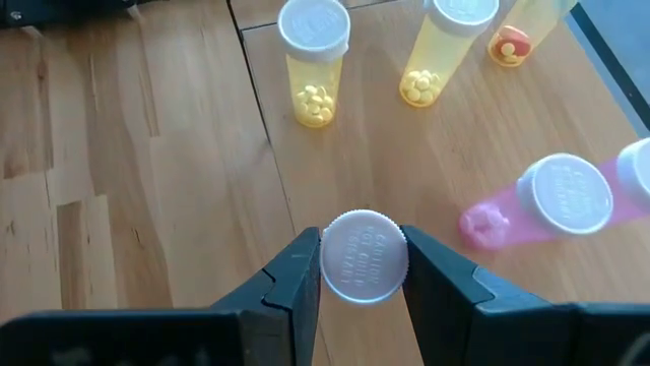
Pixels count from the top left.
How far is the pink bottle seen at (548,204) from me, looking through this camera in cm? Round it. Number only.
10
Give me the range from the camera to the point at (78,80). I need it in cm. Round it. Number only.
34
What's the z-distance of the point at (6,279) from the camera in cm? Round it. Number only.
28
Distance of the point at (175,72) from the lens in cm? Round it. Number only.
35
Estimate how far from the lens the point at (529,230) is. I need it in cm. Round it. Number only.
11
